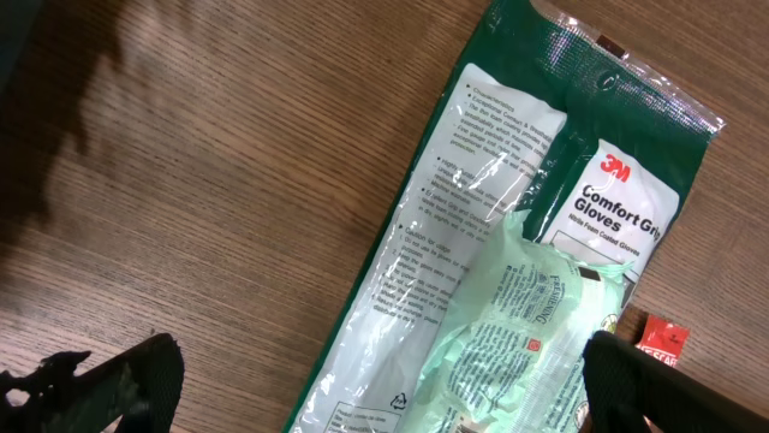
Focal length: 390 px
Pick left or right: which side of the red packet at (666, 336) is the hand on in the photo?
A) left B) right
A
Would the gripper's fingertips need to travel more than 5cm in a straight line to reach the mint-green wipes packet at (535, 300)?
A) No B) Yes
B
